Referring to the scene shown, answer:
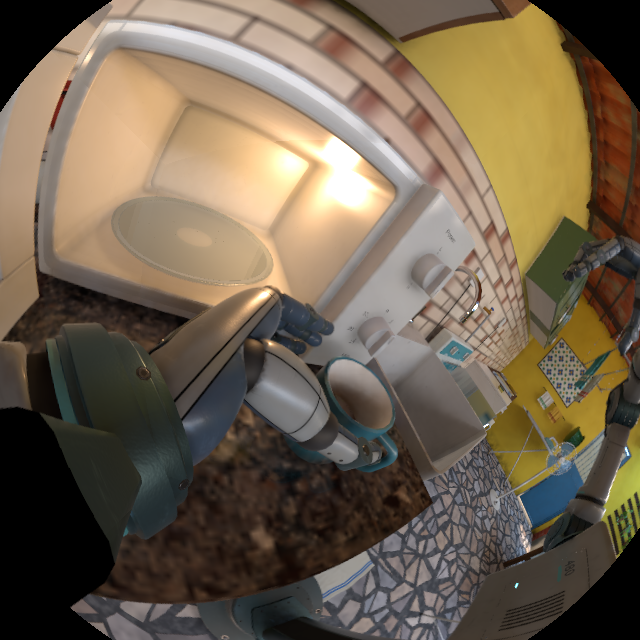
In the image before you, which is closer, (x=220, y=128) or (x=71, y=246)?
(x=71, y=246)

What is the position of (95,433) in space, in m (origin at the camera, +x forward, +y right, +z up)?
(0.016, -0.027, -0.014)

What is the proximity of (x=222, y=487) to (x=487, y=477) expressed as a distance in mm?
3529

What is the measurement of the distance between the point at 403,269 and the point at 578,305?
4.435 metres

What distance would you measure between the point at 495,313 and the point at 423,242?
5.199 feet

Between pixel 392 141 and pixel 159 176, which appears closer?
pixel 159 176

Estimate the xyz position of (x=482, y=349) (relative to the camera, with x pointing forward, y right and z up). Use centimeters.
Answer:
(170.8, 147.0, -26.7)

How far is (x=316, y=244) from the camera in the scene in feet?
0.995

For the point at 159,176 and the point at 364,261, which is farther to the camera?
the point at 159,176

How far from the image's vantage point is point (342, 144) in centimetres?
16.0

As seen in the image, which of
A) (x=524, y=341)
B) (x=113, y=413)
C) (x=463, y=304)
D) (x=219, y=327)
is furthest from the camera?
(x=524, y=341)

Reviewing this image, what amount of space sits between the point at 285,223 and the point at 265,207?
68 millimetres

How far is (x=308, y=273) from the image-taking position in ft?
0.983

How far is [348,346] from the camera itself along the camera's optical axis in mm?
292

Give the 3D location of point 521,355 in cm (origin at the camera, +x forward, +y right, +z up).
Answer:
(273.9, 333.3, -58.7)

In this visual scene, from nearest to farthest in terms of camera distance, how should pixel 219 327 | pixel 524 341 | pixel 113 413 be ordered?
pixel 113 413 < pixel 219 327 < pixel 524 341

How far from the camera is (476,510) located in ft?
4.571

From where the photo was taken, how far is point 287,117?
0.512 ft

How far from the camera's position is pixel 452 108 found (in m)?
0.383

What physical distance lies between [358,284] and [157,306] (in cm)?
21.6

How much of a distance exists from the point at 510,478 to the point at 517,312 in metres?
3.069

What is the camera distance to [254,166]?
370 mm

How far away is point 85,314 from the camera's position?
5.75 inches
